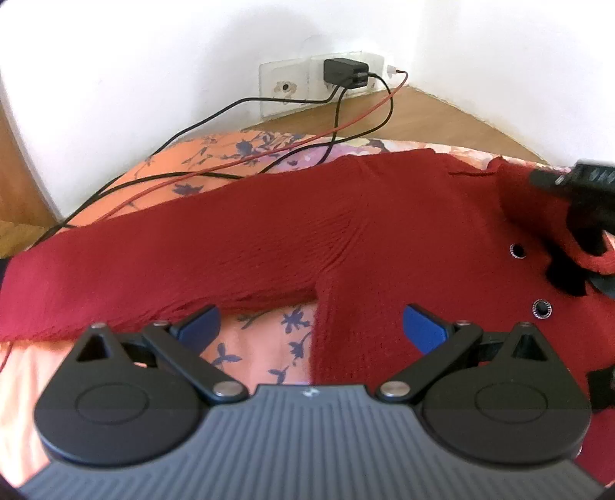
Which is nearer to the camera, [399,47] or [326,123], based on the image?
[326,123]

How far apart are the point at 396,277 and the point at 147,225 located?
0.734 feet

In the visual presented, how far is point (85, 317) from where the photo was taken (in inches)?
6.67

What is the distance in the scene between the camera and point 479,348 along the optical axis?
8.1cm

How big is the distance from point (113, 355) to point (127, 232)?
8.02 inches

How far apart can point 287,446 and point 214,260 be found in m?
0.187

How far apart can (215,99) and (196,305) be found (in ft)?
0.959

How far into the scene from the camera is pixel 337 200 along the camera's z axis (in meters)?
0.272

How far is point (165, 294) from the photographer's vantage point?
188 mm

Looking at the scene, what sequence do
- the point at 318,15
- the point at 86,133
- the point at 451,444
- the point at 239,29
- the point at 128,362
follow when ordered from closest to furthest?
the point at 451,444 < the point at 128,362 < the point at 86,133 < the point at 239,29 < the point at 318,15

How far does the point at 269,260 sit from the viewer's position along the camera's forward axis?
220 millimetres

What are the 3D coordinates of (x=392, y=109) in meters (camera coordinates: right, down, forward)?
(0.149, -0.243, 0.484)

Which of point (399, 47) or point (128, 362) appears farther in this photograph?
point (399, 47)

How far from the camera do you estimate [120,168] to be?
30.1 cm

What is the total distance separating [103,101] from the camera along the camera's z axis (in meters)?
0.236

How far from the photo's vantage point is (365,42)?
1.463 ft

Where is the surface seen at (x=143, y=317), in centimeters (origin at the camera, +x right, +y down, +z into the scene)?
(-12.3, 5.6, 17.6)

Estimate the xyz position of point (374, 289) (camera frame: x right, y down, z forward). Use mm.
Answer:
(47, 38, 213)

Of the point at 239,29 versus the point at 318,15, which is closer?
the point at 239,29

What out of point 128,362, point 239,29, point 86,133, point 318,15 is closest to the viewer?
point 128,362

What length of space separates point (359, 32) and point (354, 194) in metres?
0.366

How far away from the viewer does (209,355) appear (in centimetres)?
17.5

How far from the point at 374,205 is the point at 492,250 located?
130mm
